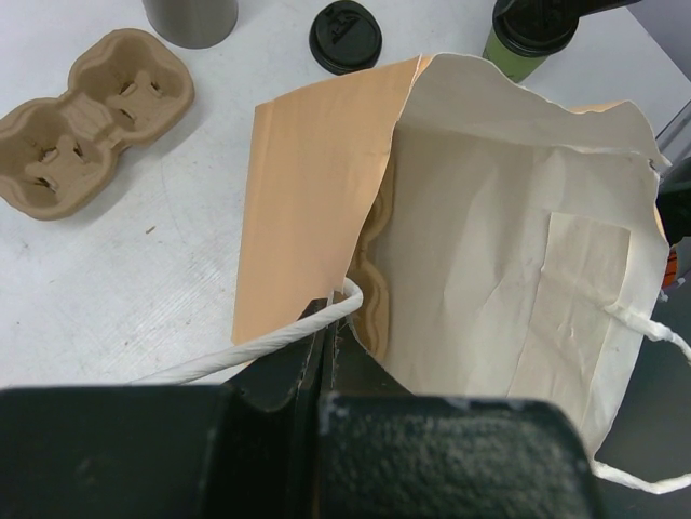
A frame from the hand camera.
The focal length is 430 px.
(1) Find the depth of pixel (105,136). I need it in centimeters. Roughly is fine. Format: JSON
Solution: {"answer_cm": 42}
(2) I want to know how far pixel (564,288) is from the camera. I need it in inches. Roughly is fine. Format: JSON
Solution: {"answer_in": 8}
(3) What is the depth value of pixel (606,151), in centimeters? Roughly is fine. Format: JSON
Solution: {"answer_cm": 18}
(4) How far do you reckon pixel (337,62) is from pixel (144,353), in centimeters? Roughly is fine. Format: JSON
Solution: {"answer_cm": 40}
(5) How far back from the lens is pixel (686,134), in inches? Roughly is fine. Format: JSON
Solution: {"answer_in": 24}
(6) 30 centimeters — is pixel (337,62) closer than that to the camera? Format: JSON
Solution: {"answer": false}
